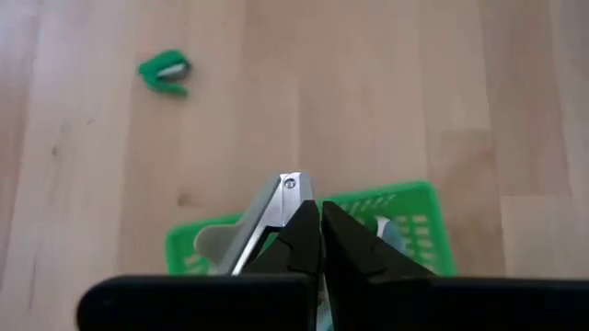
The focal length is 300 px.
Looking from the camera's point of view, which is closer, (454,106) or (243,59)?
(454,106)

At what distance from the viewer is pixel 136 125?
0.24 m

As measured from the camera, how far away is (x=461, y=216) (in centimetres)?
20.7

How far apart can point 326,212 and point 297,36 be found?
0.616 feet

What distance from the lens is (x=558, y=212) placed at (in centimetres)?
20.2

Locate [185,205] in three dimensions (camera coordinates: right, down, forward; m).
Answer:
(-0.082, 0.030, 0.226)

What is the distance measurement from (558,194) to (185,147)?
270 mm

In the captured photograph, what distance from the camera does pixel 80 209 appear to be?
0.23 m

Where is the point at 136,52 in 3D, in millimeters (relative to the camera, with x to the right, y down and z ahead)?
(-133, -96, 250)

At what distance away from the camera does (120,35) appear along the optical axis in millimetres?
254

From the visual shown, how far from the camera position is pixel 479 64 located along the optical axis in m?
0.22

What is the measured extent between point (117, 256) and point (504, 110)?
0.31 m

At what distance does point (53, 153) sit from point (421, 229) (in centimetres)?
28.4

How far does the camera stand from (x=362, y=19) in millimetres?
236

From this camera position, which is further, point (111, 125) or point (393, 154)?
point (111, 125)

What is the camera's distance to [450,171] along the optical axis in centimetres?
21.3

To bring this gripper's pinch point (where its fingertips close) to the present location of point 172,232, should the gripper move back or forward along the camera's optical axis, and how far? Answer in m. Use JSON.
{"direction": "forward", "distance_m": 0.054}

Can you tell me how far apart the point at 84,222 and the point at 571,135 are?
0.36m

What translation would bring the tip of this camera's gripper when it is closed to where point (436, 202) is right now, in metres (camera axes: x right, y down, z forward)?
(0.065, 0.001, 0.048)

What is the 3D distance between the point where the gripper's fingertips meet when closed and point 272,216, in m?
0.02

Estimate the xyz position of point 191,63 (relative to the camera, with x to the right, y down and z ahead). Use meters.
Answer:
(-0.083, -0.084, 0.244)

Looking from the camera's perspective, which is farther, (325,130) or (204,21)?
(204,21)

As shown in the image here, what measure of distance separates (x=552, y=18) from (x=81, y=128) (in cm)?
37.7

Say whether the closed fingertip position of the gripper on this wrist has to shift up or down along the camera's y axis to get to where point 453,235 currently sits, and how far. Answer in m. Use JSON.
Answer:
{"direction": "down", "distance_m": 0.030}

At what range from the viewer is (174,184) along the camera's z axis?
229mm
